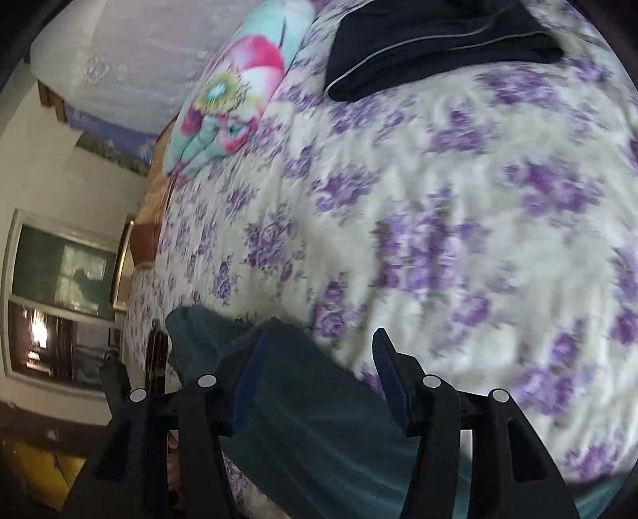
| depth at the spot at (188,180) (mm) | 526 |
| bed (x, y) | (459,208) |
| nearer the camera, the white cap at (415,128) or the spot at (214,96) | no white cap in view |
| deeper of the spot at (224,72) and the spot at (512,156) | spot at (224,72) |
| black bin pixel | not in the image |
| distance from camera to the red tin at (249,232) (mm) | can't see any red tin |
